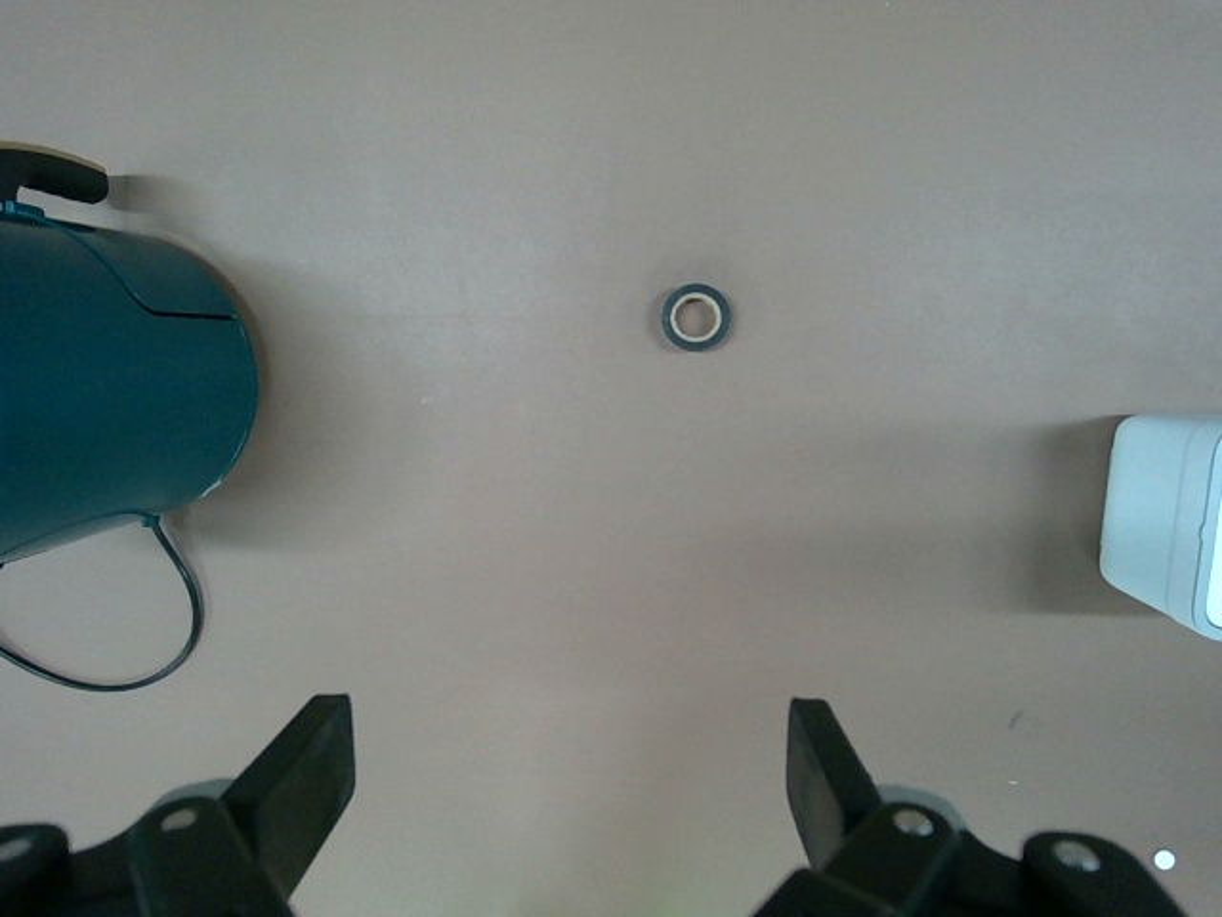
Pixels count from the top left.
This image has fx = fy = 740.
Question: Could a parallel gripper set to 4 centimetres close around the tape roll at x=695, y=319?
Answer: No.

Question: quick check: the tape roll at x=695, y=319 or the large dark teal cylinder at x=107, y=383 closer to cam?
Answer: large dark teal cylinder

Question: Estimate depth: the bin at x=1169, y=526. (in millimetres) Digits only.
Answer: 508

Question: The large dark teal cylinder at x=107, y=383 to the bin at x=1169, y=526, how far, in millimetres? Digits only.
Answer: 700

